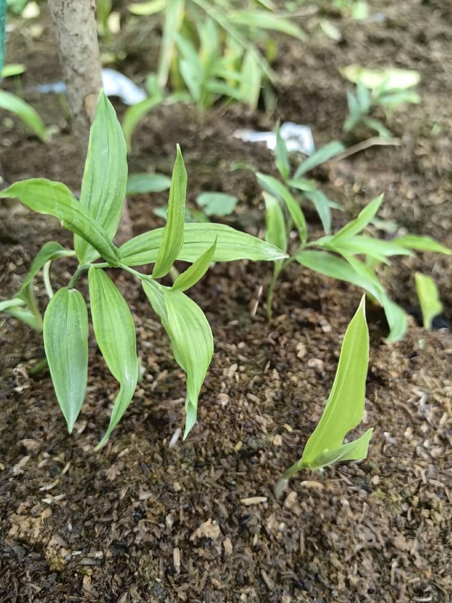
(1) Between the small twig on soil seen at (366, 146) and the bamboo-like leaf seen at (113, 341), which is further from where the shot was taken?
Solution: the small twig on soil
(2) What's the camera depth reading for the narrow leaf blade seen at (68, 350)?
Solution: approx. 0.332 meters
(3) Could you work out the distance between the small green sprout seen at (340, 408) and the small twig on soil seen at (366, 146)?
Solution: approx. 0.335 meters
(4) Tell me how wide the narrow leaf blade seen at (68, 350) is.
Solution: approx. 0.019 meters
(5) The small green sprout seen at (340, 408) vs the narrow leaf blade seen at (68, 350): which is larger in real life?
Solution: the small green sprout
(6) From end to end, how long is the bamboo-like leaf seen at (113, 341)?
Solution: approx. 0.079 meters
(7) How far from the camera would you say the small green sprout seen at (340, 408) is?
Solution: approx. 0.321 meters
